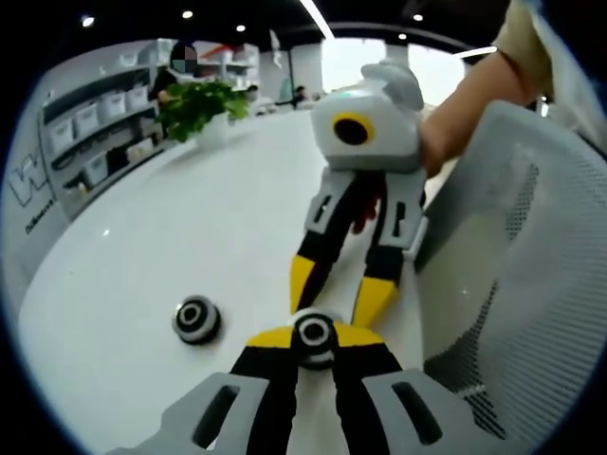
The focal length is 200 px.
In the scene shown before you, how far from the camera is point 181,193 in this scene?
0.361 metres

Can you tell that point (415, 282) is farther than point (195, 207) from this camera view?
No

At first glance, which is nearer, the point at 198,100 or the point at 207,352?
the point at 207,352

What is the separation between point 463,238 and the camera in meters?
0.159

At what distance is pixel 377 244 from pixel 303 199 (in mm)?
178

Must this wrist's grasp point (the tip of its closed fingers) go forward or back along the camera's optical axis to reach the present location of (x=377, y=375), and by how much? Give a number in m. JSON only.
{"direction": "back", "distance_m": 0.060}

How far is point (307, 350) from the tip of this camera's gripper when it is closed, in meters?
0.018

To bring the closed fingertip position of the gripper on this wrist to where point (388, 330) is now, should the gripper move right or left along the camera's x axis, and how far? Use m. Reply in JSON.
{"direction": "right", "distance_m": 0.056}

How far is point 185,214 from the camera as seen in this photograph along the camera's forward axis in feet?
0.949

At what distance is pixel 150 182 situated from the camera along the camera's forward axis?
480 mm

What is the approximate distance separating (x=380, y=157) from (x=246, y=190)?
26.0cm

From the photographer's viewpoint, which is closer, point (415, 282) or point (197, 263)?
point (415, 282)

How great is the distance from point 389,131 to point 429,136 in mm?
92

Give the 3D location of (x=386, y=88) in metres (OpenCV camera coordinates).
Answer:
(0.048, -0.091, 0.098)

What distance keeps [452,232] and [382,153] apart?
125mm

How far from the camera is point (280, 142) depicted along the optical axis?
581 millimetres

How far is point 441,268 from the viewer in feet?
0.586

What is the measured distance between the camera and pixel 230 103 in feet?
1.777

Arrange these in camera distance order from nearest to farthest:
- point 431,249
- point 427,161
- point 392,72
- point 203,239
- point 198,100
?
point 392,72 < point 427,161 < point 431,249 < point 203,239 < point 198,100

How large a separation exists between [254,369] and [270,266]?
0.134 metres

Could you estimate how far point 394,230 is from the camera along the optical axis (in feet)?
0.414

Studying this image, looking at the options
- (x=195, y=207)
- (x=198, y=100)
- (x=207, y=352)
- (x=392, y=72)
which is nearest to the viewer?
(x=392, y=72)

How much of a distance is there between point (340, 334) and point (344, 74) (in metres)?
5.439

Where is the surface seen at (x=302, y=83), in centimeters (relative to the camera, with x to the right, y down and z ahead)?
(-21.1, -377.7, 411.8)

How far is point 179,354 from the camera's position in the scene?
118 mm

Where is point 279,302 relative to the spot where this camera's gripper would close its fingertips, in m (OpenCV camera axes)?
(-0.030, 0.001, 0.046)

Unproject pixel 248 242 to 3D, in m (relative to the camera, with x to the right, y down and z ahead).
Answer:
(-0.071, 0.011, 0.225)
